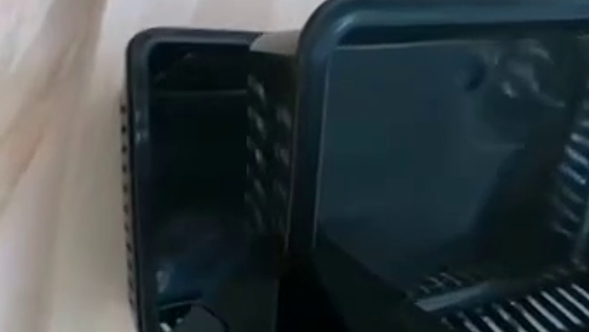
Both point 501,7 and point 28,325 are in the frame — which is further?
point 28,325

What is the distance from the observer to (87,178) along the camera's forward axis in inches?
7.83

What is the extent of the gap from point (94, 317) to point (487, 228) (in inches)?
6.01

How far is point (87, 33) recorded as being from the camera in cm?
23.5

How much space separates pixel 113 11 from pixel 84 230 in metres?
0.08

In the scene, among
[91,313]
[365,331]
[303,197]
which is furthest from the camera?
[91,313]

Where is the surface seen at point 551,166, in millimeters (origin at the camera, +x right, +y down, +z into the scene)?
(95, 0, 225)

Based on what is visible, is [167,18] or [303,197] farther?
[167,18]

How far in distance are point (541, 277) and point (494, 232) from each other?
0.089 feet

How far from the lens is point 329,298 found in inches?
2.99

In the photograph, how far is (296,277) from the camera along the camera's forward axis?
87 mm

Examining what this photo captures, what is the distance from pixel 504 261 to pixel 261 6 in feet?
0.46

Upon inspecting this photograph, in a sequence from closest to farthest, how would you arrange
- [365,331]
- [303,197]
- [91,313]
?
[365,331] → [303,197] → [91,313]

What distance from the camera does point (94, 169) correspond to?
20.0cm

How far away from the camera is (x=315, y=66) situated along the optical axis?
0.09 m

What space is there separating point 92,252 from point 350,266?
0.14 m

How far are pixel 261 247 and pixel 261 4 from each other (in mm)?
163

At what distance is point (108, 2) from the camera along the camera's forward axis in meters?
0.20

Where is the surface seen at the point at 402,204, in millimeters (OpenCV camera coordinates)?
(37, 13, 206)

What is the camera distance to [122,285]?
0.690 ft

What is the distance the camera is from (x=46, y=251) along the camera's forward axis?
23.2cm

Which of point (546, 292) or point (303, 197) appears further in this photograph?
point (546, 292)

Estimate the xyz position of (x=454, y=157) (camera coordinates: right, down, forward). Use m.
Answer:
(0.056, -0.003, 0.210)
